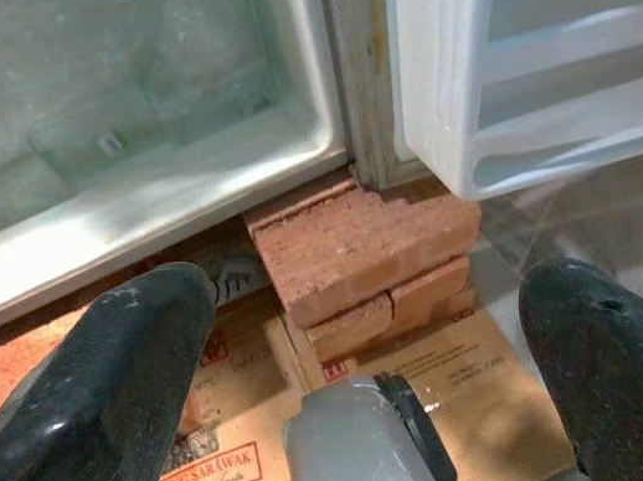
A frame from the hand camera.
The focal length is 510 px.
Seen from the camera, which is farther off, the surface at [287, 383] or the surface at [63, 236]? Reply in plain English.
Answer: In this photo, of the surface at [287, 383] and the surface at [63, 236], the more distant one is the surface at [287, 383].
What depth would a depth sensor at the camera report for the surface at [114, 346] in meters? Reply in plain English.
Answer: In this image, the depth of the surface at [114, 346] is roughly 0.07 m.
How far does the camera sit from the surface at [279, 408] in meters? Reply in plain English.
Answer: In camera coordinates, the surface at [279, 408] has a depth of 0.59 m.
Depth of the surface at [636, 459] from the viewer in meters? Reply in plain English.
Answer: The picture puts the surface at [636, 459] at a depth of 0.07 m.
